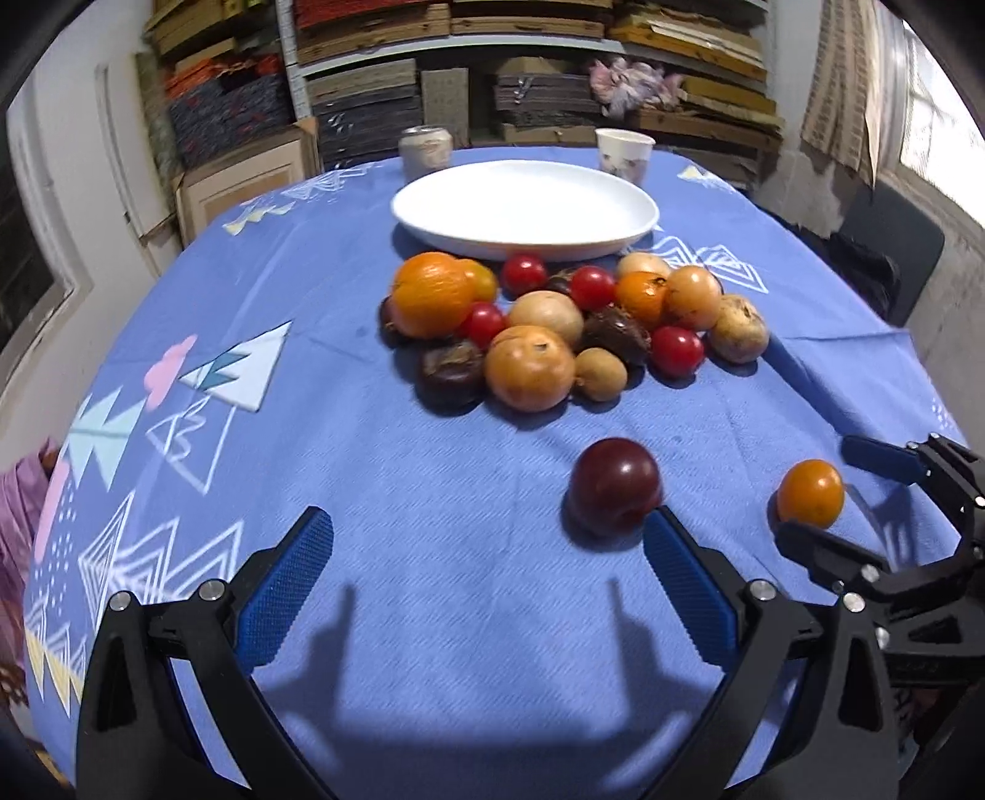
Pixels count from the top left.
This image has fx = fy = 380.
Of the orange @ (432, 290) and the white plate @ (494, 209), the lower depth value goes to the orange.
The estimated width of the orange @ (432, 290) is 0.044 meters.
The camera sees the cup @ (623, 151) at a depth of 0.345 meters.
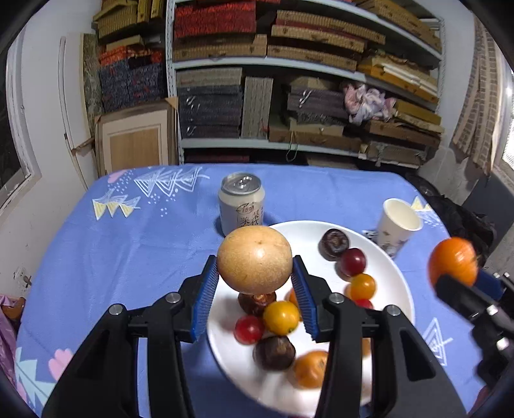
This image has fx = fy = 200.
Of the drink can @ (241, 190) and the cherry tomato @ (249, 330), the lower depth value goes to the cherry tomato.
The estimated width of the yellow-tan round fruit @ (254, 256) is 0.043 meters.
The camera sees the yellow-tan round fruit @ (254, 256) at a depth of 0.102 meters.
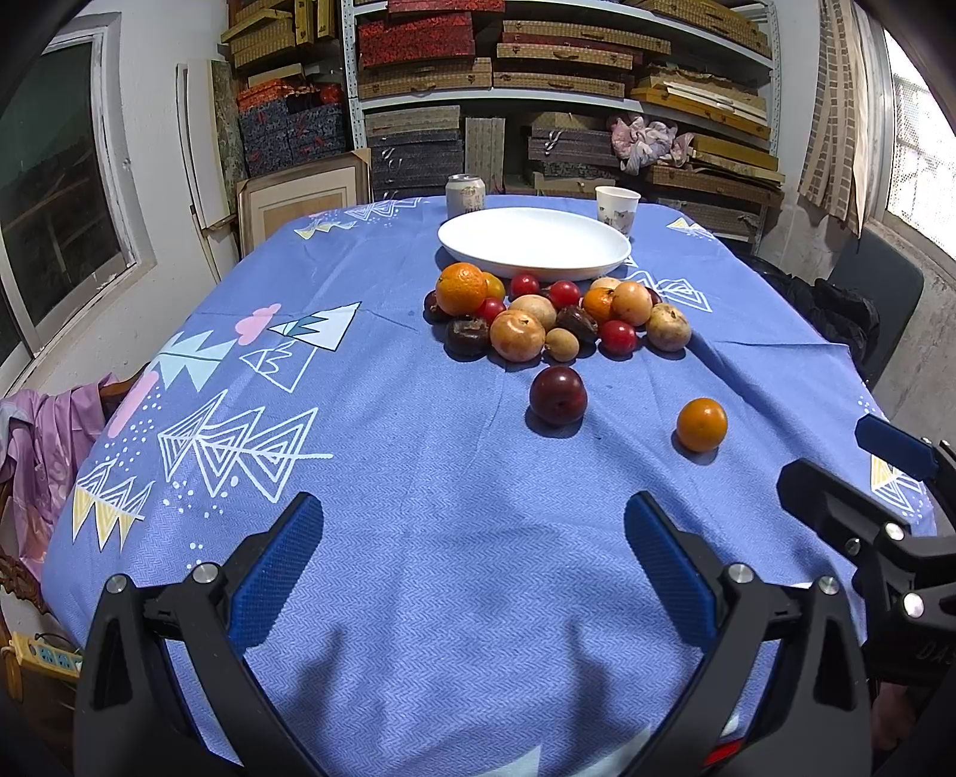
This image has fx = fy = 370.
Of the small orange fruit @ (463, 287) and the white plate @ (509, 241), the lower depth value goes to the small orange fruit.
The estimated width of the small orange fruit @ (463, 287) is 0.049 meters.
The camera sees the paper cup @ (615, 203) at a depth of 0.470 meters.
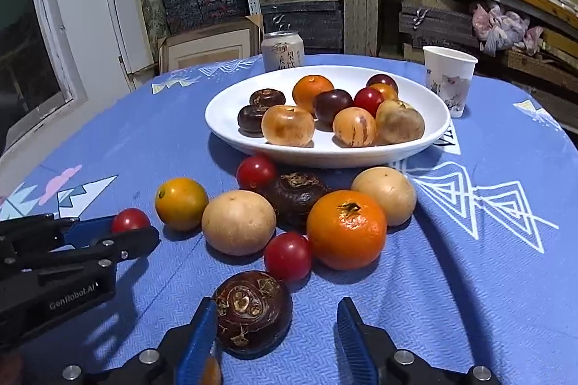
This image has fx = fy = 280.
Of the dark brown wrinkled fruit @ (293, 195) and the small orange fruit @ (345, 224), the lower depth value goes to the small orange fruit.
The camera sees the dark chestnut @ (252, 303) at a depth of 0.125 meters.
